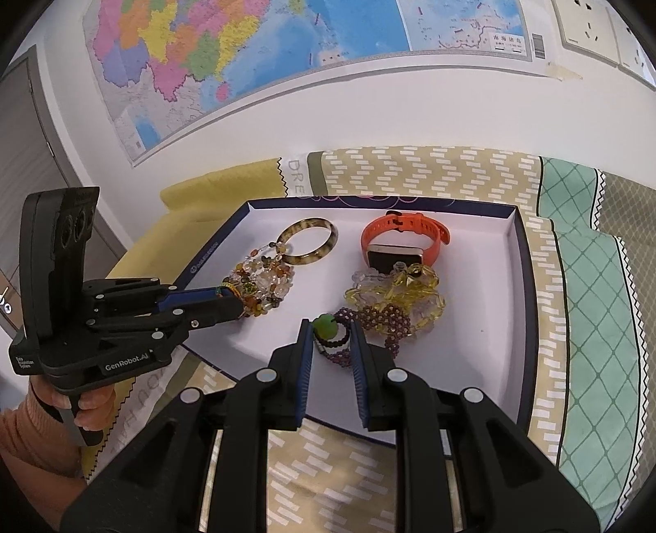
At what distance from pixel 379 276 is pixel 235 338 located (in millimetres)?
126

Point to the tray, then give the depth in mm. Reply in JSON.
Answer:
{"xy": [520, 287], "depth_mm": 138}

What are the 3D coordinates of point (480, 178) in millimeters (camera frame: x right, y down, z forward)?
(167, -95, 234)

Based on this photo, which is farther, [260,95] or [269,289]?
[260,95]

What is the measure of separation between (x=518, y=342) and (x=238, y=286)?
0.229 meters

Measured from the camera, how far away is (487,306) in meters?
0.149

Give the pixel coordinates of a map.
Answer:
[254,49]

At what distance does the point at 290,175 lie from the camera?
348mm

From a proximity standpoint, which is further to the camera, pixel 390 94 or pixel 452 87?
pixel 390 94

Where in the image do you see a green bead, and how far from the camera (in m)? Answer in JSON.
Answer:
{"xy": [326, 326], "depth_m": 0.127}

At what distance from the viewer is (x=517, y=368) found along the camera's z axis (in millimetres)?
106

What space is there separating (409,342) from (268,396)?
0.106 meters

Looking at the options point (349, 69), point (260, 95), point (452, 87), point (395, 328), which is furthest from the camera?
point (260, 95)

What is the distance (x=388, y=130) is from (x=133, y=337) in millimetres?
312

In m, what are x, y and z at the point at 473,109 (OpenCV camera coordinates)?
(0.155, -0.167, 0.202)

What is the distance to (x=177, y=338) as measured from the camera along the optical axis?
0.124 meters

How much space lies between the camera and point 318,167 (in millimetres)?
318

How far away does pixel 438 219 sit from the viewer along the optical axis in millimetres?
207

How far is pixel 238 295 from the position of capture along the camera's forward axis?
0.594 feet

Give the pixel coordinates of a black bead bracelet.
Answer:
(339,341)

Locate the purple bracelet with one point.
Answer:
(381, 322)

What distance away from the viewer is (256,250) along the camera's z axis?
242 millimetres
